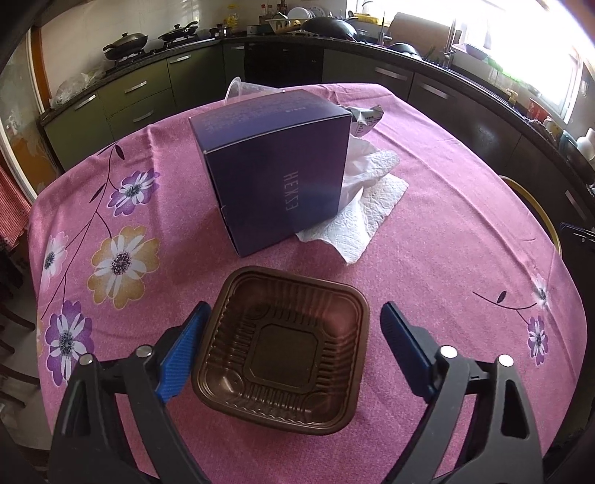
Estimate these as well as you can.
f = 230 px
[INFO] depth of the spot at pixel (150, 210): 16.4 cm
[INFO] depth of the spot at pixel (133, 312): 11.5 cm
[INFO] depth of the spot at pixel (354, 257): 12.9 cm
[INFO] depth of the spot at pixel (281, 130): 9.0 cm
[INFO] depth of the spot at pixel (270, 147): 9.3 cm
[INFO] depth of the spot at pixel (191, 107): 122.7 cm
